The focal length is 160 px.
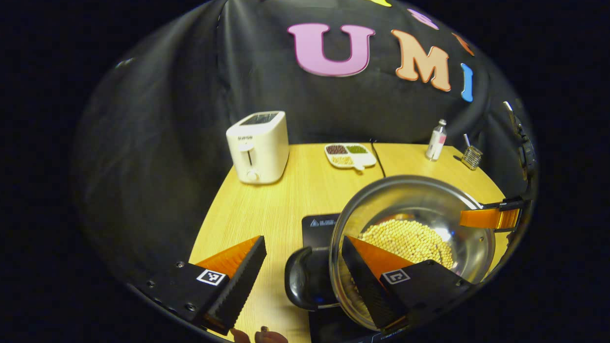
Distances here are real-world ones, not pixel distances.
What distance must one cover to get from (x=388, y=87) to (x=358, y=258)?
649 mm

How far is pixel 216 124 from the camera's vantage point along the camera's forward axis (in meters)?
0.50

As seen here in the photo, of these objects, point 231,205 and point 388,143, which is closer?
point 231,205

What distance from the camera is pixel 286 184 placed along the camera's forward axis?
0.40 m

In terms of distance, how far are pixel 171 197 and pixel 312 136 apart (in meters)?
0.57

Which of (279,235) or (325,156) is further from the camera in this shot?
(325,156)

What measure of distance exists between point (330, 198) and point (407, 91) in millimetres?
584

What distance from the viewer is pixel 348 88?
0.50 m

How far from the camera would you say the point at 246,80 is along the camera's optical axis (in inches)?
18.62

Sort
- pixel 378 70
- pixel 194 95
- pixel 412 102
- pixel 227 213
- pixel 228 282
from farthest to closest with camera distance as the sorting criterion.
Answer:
pixel 412 102 > pixel 378 70 > pixel 194 95 > pixel 227 213 > pixel 228 282

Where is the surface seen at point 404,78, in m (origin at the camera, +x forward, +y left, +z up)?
(0.419, -0.396, 0.421)

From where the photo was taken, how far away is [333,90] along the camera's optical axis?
0.51m

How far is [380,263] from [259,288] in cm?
20.0

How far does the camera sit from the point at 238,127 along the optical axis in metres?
0.35

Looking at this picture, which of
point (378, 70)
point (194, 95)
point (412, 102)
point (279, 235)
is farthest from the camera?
point (412, 102)

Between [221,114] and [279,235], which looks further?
[221,114]

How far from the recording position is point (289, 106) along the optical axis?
0.55 m

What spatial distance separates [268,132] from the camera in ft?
1.06

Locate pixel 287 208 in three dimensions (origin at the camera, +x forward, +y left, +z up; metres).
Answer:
(0.330, 0.038, -0.090)

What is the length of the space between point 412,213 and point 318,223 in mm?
163

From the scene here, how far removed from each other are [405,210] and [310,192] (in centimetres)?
22.0

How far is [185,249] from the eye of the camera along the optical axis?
33.1cm

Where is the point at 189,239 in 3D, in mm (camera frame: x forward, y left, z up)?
(362, 376, -251)
